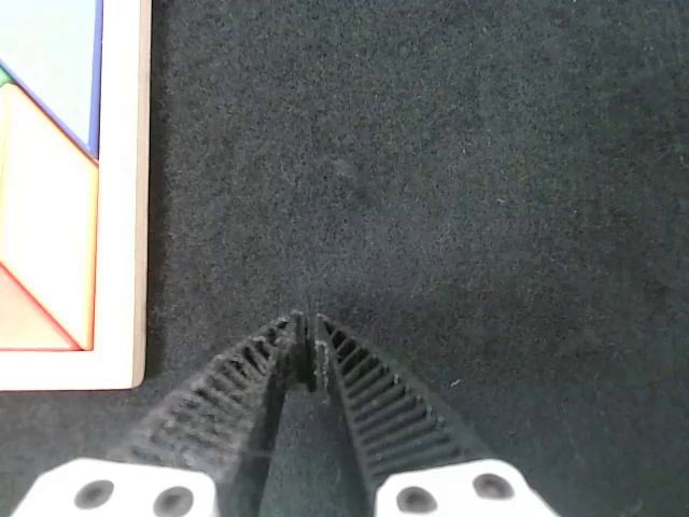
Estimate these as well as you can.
Which has the larger depth value, the surface at column 422, row 405 or the surface at column 540, row 388?

surface at column 540, row 388

how far away is the surface at column 423, row 217 from the surface at column 107, row 94
Report lengths in centimetres. Just the number.

10.7

What depth does the camera see the surface at column 349, row 241 at in centimetres? Just the number.

15.6

Find the depth of the surface at column 474, row 72. Report lengths in centimetres. Just the number.

16.1

Estimate the distance between the camera and the surface at column 423, row 217. Report lengths in centimetres. Just the number.

15.8

Camera-to-surface at column 427, row 283 range in centimetres? Just the number.

15.7

